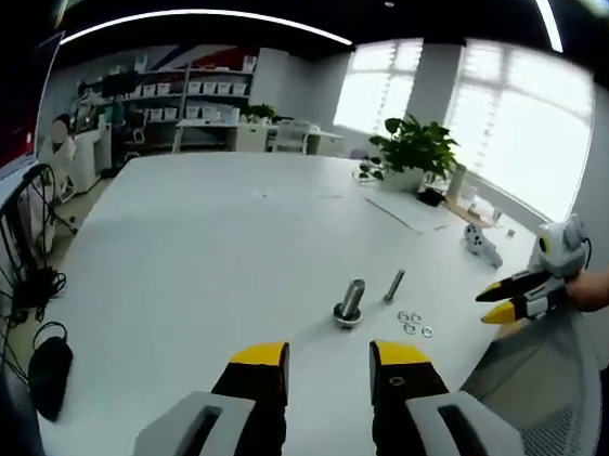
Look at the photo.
Q: Pick the nearer of the surface at (416, 98) and the surface at (216, 68).
A: the surface at (416, 98)
Q: What's the camera's distance to the surface at (372, 243)?
A: approximately 0.48 m
Q: Is it the surface at (403, 218) or the surface at (308, 374) that's farther from the camera?
A: the surface at (403, 218)
